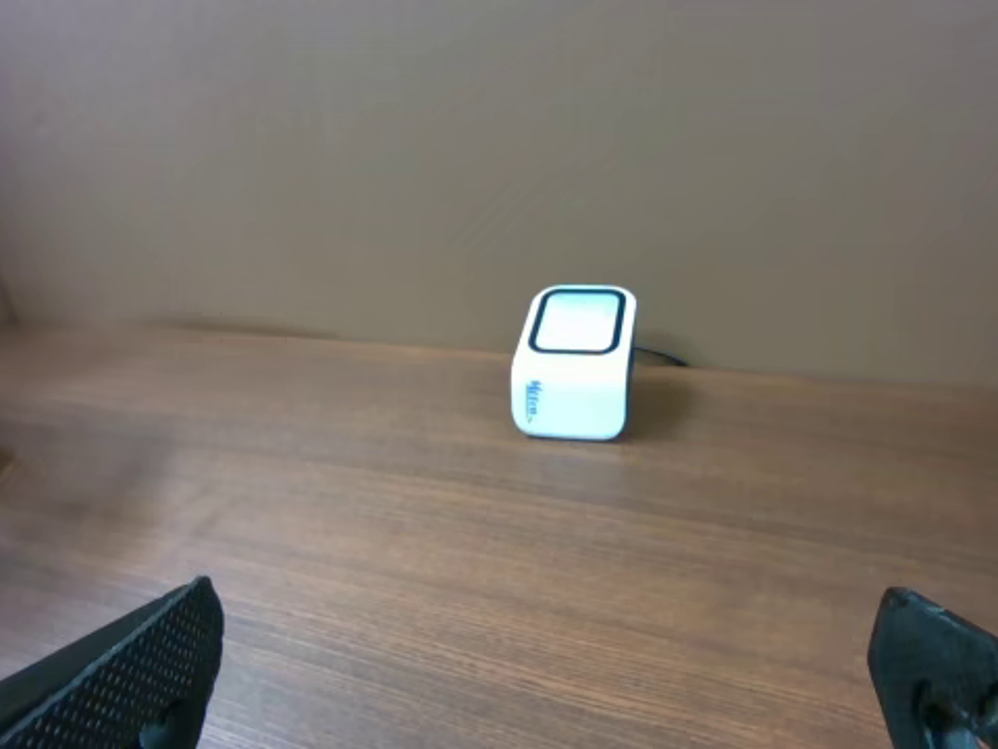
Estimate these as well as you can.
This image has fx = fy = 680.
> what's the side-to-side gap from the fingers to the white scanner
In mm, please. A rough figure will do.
right by 19 mm
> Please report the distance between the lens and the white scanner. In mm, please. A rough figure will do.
525 mm
